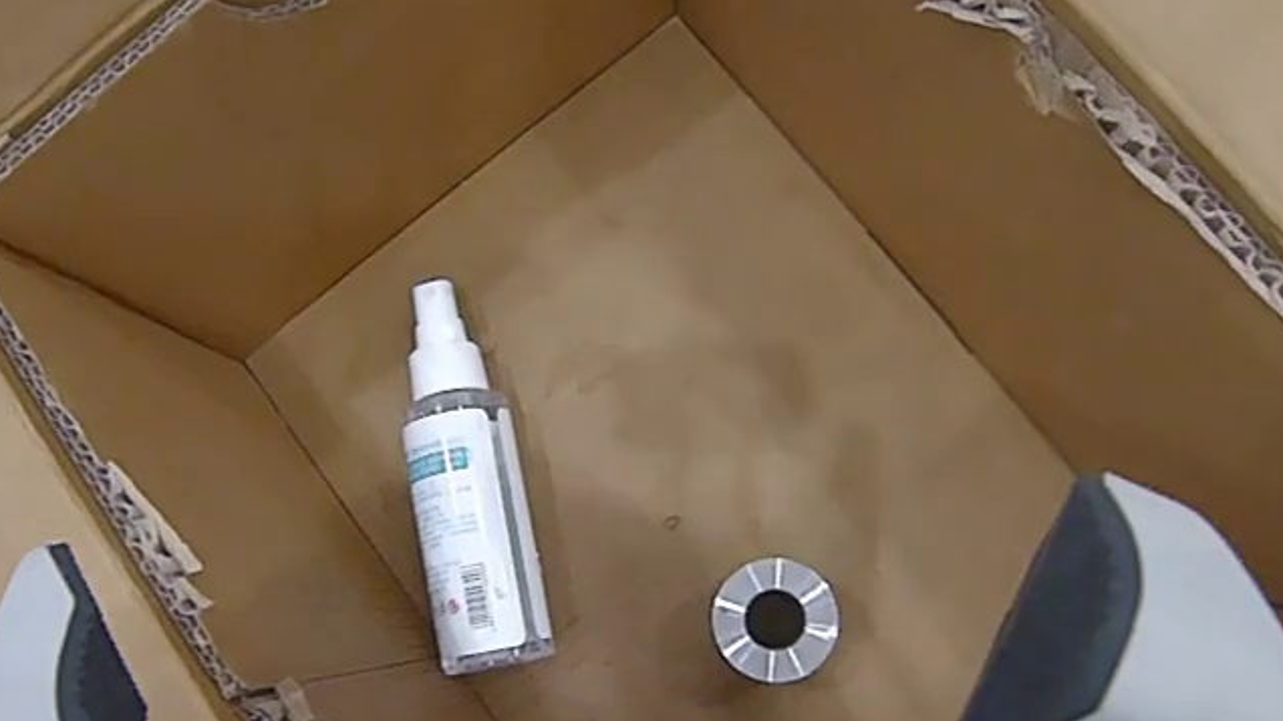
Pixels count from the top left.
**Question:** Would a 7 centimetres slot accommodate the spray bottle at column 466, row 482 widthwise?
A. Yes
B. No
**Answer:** A

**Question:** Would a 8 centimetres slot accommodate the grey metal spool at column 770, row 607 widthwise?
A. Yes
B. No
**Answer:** A

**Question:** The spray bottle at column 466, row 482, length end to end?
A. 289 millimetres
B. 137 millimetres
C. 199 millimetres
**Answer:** B

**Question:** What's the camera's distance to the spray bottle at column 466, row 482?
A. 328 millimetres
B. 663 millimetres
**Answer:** A

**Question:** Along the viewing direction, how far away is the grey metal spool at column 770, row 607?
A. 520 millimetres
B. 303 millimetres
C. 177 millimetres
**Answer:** B

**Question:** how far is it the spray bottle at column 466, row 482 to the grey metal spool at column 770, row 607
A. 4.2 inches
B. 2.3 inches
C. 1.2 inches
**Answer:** A

